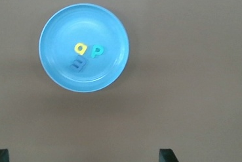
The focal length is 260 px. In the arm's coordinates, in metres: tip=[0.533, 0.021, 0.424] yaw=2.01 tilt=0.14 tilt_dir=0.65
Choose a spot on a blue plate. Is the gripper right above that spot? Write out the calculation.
Blue plate: pixel (60, 40)
Spot straight below the gripper: (90, 43)
Gap right in the picture ≈ -0.067 m
Gap up in the picture ≈ 0.010 m
Picture right, in the arm's axes = (cos(yaw), sin(yaw)) = (cos(2.01), sin(2.01)) = (-0.425, 0.905)
Picture up, in the arm's axes = (-sin(yaw), cos(yaw)) = (-0.905, -0.425)
Move = gap right * picture right + gap up * picture up = -0.067 * (-0.425, 0.905) + 0.010 * (-0.905, -0.425) = (0.019, -0.065) m
Goal = tip + move = (0.533, 0.021) + (0.019, -0.065) = (0.552, -0.044) m
Distance to move = sqrt(0.019^2 + (-0.065)^2) = 0.068 m
Lined up (within 0.02 m)? 0.068 >= 0.02, so no
